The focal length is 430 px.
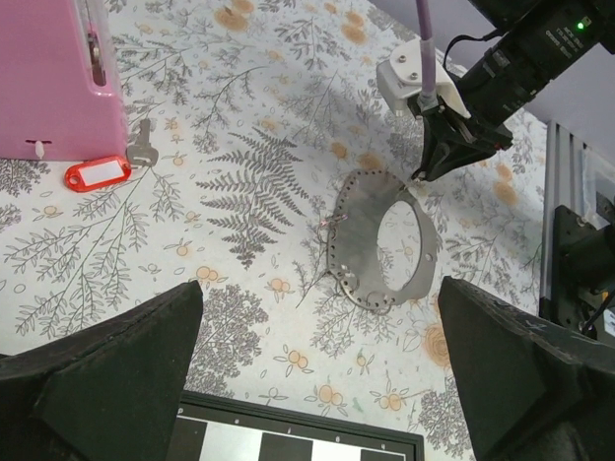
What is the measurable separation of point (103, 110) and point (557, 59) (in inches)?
13.80

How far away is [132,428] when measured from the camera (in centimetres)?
9.7

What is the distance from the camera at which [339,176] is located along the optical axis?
444mm

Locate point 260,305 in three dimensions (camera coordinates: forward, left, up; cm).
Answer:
(33.8, 3.7, -6.0)

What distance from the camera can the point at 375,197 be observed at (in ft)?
1.470

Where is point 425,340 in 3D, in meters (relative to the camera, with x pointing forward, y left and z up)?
(0.380, -0.107, -0.100)

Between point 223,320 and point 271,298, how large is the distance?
0.043 metres

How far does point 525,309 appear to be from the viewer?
1.472ft

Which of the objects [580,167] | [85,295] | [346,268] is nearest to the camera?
[85,295]

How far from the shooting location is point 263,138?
1.411 ft

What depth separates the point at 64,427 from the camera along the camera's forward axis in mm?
73

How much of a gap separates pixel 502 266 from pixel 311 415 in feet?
0.974

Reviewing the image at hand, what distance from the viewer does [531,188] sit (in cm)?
57.4

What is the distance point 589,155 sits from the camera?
26.71 inches

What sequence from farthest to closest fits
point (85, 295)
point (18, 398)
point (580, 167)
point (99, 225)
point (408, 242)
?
point (580, 167), point (408, 242), point (99, 225), point (85, 295), point (18, 398)

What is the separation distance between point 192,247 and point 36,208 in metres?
0.112

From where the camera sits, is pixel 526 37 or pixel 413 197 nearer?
pixel 526 37

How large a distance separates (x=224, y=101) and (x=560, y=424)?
1.380ft

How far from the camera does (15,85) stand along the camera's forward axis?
11.03 inches

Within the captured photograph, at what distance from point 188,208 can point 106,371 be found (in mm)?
282

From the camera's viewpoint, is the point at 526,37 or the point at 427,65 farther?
the point at 526,37

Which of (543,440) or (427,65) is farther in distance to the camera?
(427,65)

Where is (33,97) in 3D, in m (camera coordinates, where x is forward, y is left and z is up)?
(0.289, 0.183, 0.089)
